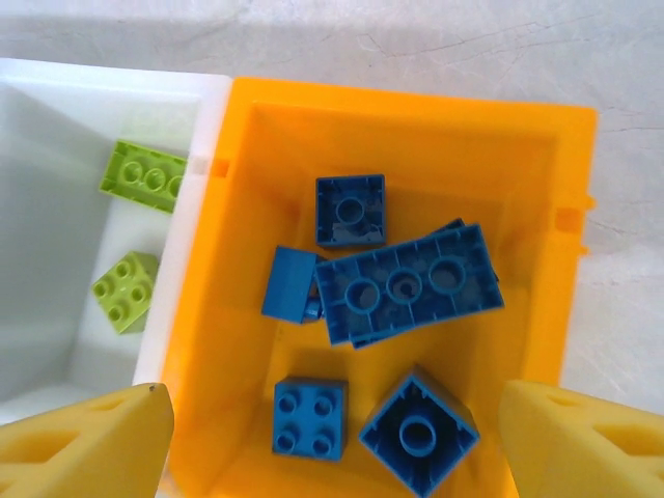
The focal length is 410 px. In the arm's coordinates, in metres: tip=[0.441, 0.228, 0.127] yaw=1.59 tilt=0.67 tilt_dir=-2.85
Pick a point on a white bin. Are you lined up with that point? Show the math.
White bin: at (62, 135)
Where the gripper would land if lowered vertically: (379, 362)
Error right in the picture ≈ -0.151 m
Error up in the picture ≈ 0.113 m
Picture right, in the arm's axes = (cos(yaw), sin(yaw)) = (cos(1.59), sin(1.59)) = (-0.019, 1.000)
Picture up, in the arm's axes = (-sin(yaw), cos(yaw)) = (-1.000, -0.019)
Move = error right × picture right + error up × picture up = -0.151 × (-0.019, 1.000) + 0.113 × (-1.000, -0.019) = (-0.110, -0.153) m
New position = tip + move = (0.441, 0.228) + (-0.110, -0.153) = (0.331, 0.075) m
Length of the move = √((-0.110)² + (-0.153)²) = 0.188 m
Lined up (within 0.02 m)? 0.188 ≥ 0.02, so no
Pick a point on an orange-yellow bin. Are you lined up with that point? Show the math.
Orange-yellow bin: at (415, 135)
Where the gripper would land if lowered vertically: (379, 362)
Error right in the picture ≈ 0.022 m
Error up in the picture ≈ 0.084 m
Picture right, in the arm's axes = (cos(yaw), sin(yaw)) = (cos(1.59), sin(1.59)) = (-0.019, 1.000)
Picture up, in the arm's axes = (-sin(yaw), cos(yaw)) = (-1.000, -0.019)
Move = error right × picture right + error up × picture up = 0.022 × (-0.019, 1.000) + 0.084 × (-1.000, -0.019) = (-0.084, 0.020) m
New position = tip + move = (0.441, 0.228) + (-0.084, 0.020) = (0.357, 0.248) m
Length of the move = √((-0.084)² + 0.020²) = 0.086 m
Lined up (within 0.02 m)? 0.086 ≥ 0.02, so no
